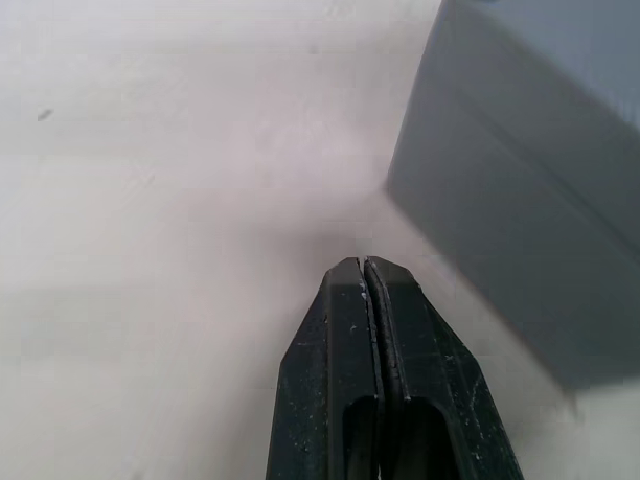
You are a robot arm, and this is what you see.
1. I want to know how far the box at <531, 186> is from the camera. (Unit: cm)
7
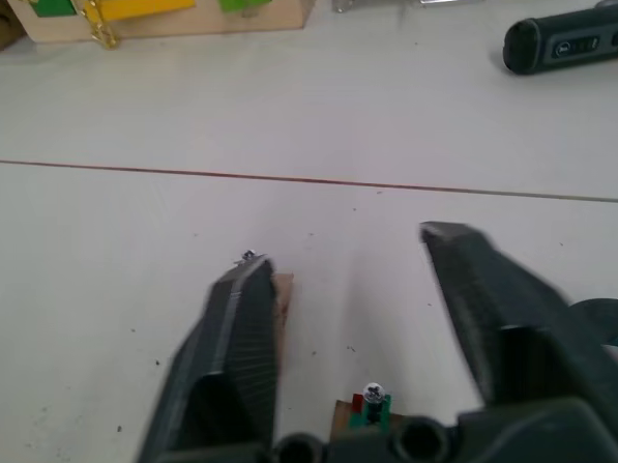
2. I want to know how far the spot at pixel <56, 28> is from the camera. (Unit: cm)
41
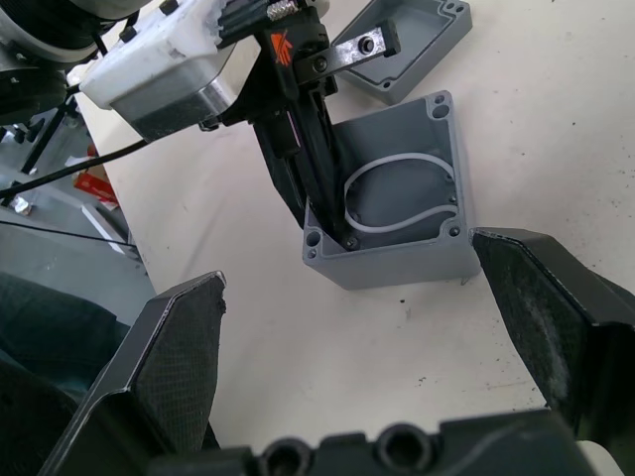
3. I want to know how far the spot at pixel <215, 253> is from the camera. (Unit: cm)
26
